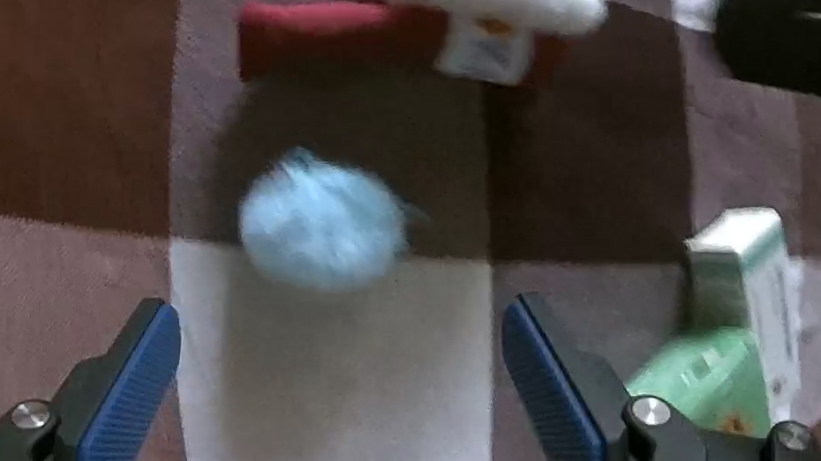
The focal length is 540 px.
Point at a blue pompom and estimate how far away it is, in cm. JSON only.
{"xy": [319, 225], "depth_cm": 13.8}
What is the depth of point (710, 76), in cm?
20.9
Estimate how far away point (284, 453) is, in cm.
15.6
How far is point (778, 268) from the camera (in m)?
0.17
